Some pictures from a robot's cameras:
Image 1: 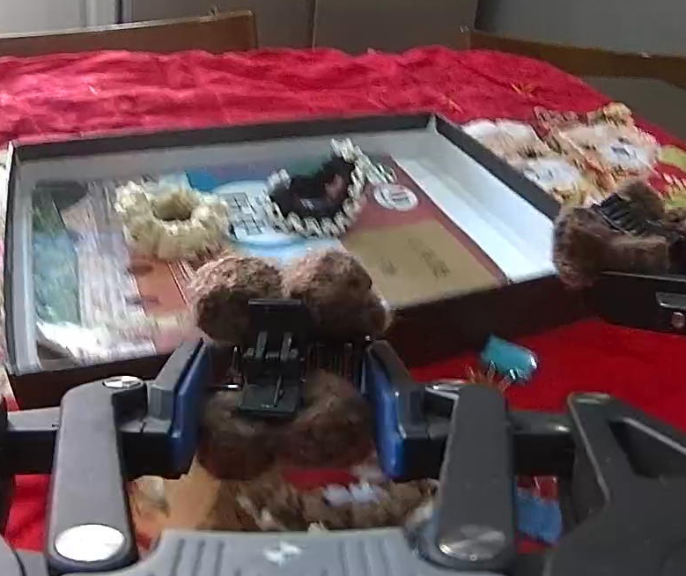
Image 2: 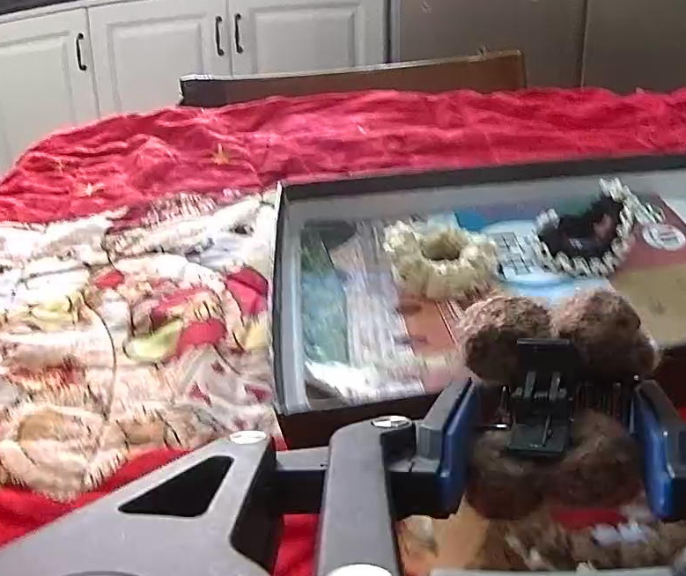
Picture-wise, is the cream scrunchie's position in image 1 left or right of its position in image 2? left
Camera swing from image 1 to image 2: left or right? left
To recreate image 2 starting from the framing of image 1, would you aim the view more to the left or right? left
